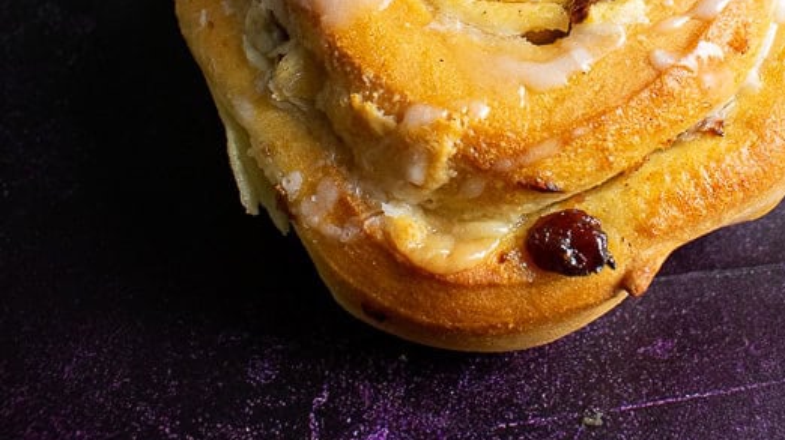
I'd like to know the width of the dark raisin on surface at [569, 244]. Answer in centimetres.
1.2 cm
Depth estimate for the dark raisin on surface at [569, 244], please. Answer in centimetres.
25.8 cm
